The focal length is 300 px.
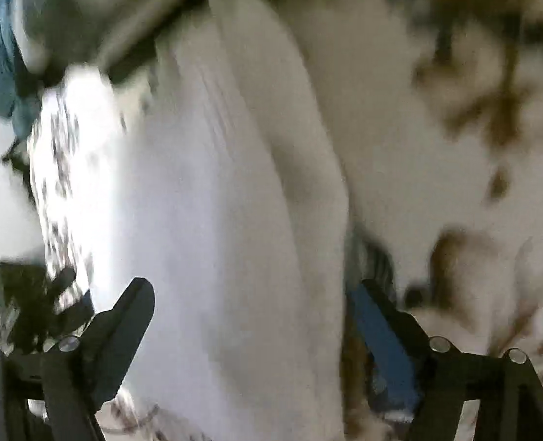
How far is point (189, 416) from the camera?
21.8 cm

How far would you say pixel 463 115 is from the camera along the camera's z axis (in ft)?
0.240

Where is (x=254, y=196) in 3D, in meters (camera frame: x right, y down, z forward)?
(-0.008, -0.011, 0.130)

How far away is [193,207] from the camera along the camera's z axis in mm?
158

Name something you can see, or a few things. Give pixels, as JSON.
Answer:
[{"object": "bedspread", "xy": [500, 65]}]

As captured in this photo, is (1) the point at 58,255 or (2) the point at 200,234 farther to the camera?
(1) the point at 58,255

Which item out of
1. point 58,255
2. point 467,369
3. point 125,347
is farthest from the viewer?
point 58,255

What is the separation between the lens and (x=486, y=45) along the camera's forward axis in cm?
6.2

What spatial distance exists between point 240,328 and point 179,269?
0.056 metres

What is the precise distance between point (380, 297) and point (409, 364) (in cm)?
2.9

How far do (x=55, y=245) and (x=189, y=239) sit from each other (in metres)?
0.491

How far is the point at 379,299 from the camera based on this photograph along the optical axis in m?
0.092

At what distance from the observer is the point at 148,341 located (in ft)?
0.761

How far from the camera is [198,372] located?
0.189 meters

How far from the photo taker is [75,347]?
0.064 m

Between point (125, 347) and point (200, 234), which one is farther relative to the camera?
point (200, 234)

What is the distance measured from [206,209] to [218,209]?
0.033ft

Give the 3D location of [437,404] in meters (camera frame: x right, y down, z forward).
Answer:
(0.038, 0.042, 0.050)
